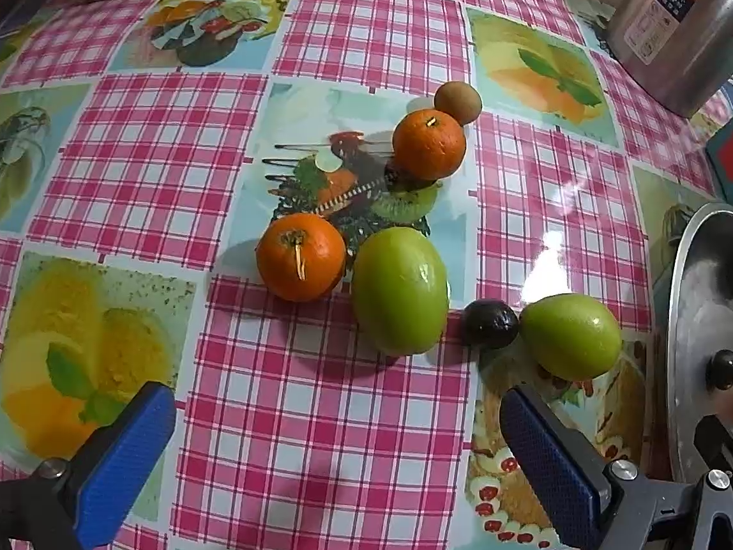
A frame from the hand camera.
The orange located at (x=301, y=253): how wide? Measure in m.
0.035
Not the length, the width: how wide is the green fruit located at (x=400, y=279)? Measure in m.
0.036
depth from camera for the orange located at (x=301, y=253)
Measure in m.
0.145
